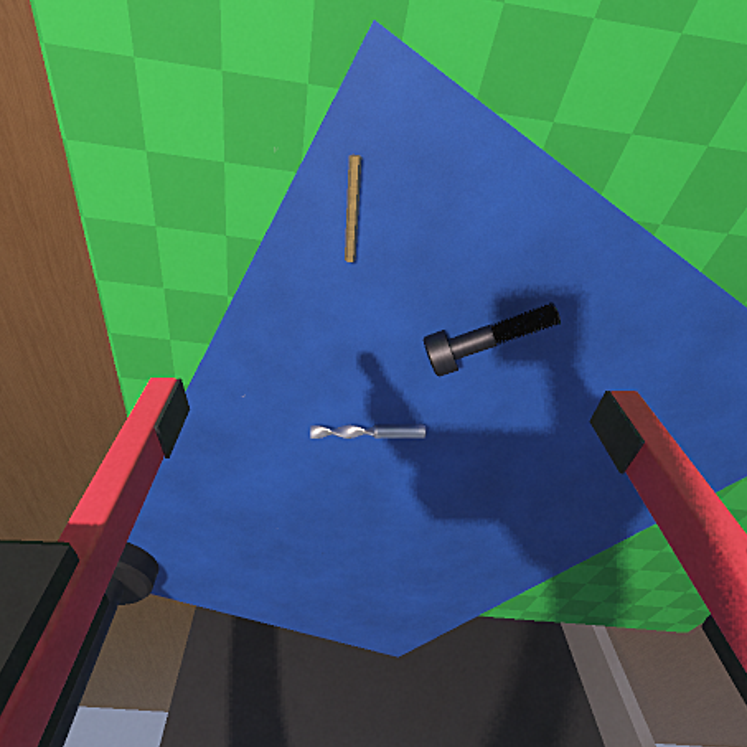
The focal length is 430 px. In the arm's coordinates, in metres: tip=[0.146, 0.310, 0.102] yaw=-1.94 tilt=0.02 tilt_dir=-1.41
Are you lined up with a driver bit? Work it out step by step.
Driver bit: pixel (352, 206)
Going straight down, the gripper lands at: (367, 211)
Gap right in the image ≈ -0.008 m
Gap up in the image ≈ 0.003 m
Image right, in the arm's axes = (cos(yaw), sin(yaw)) = (cos(-1.94), sin(-1.94)) = (-0.361, -0.933)
Image up, in the arm's axes = (-sin(yaw), cos(yaw)) = (0.933, -0.361)
Move = gap right × image right + gap up × image up = -0.008 × (-0.361, -0.933) + 0.003 × (0.933, -0.361) = (0.006, 0.006) m
Target = tip + move = (0.146, 0.310) + (0.006, 0.006) = (0.152, 0.316) m
Distance to move = √(0.006² + 0.006²) = 0.008 m
Lined up (within 0.02 m)? 0.008 < 0.02, so yes
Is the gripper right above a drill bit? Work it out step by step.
Drill bit: pixel (371, 431)
Going straight down, the gripper lands at: (367, 211)
Gap right in the image ≈ 0.010 m
Gap up in the image ≈ -0.137 m
Image right, in the arm's axes = (cos(yaw), sin(yaw)) = (cos(-1.94), sin(-1.94)) = (-0.361, -0.933)
Image up, in the arm's axes = (-sin(yaw), cos(yaw)) = (0.933, -0.361)
Move = gap right × image right + gap up × image up = 0.010 × (-0.361, -0.933) + (-0.137) × (0.933, -0.361) = (-0.131, 0.040) m
Target = tip + move = (0.146, 0.310) + (-0.131, 0.040) = (0.015, 0.350) m
Distance to move = √((-0.131)² + 0.040²) = 0.137 m
Lined up (within 0.02 m)? 0.137 ≥ 0.02, so no
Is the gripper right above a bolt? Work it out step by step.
Bolt: pixel (485, 337)
Going straight down, the gripper lands at: (367, 211)
Gap right in the image ≈ 0.060 m
Gap up in the image ≈ -0.056 m
Image right, in the arm's axes = (cos(yaw), sin(yaw)) = (cos(-1.94), sin(-1.94)) = (-0.361, -0.933)
Image up, in the arm's axes = (-sin(yaw), cos(yaw)) = (0.933, -0.361)
Move = gap right × image right + gap up × image up = 0.060 × (-0.361, -0.933) + (-0.056) × (0.933, -0.361) = (-0.074, -0.036) m
Target = tip + move = (0.146, 0.310) + (-0.074, -0.036) = (0.072, 0.274) m
Distance to move = √((-0.074)² + (-0.036)²) = 0.082 m
Lined up (within 0.02 m)? 0.082 ≥ 0.02, so no
